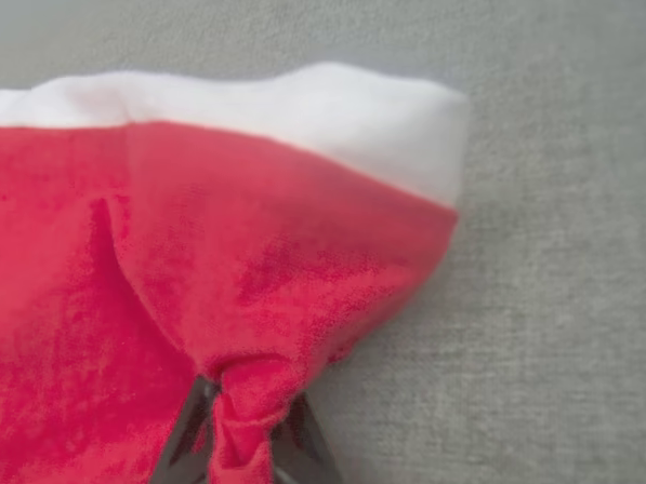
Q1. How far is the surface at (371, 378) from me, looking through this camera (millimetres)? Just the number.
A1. 97

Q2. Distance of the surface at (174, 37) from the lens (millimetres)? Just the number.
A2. 216

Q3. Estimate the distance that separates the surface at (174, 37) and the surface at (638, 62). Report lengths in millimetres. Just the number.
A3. 164

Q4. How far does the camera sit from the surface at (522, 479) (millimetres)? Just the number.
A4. 81

